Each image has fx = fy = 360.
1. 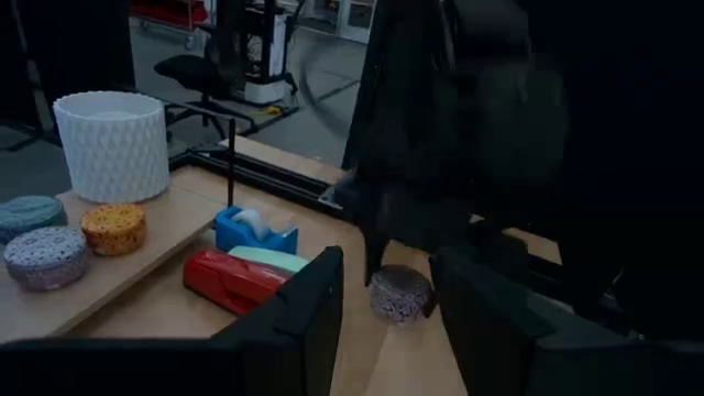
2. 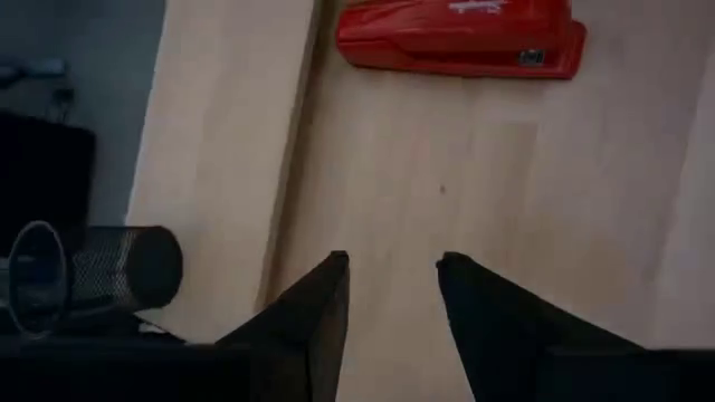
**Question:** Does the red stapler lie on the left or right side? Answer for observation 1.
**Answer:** left

